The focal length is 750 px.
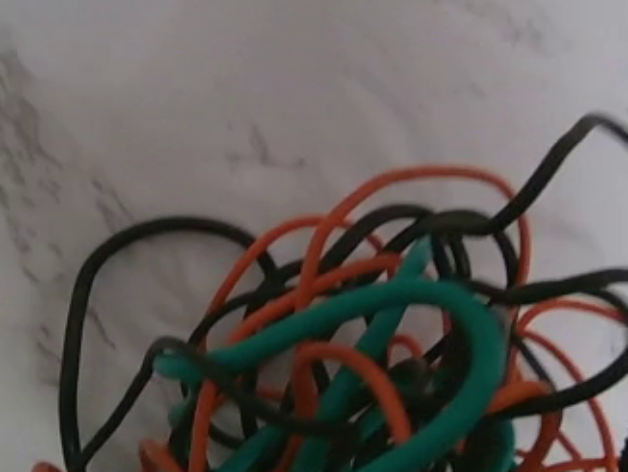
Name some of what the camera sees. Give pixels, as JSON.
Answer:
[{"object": "cables", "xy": [343, 424]}]

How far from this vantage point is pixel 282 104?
0.137 meters

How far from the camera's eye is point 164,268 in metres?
0.133

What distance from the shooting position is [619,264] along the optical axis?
0.550 feet

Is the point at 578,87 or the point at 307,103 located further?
the point at 578,87

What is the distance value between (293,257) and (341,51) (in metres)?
0.040

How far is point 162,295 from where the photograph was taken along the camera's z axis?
0.438 ft

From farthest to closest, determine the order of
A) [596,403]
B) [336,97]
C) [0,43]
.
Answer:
[596,403] > [336,97] > [0,43]

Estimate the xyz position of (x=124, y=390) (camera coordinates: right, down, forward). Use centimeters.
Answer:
(-3.4, 2.7, 13.3)

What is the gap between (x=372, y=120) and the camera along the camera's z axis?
0.144 m

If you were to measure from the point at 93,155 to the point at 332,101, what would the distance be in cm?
4.5

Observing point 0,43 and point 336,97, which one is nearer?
point 0,43

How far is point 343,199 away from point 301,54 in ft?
0.092

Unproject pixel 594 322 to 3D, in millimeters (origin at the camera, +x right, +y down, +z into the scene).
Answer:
(61, 19, 167)

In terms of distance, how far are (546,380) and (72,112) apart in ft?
0.361

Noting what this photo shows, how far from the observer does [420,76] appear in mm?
146

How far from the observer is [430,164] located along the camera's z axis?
14.9 cm

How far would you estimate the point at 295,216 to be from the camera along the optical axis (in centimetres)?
14.0
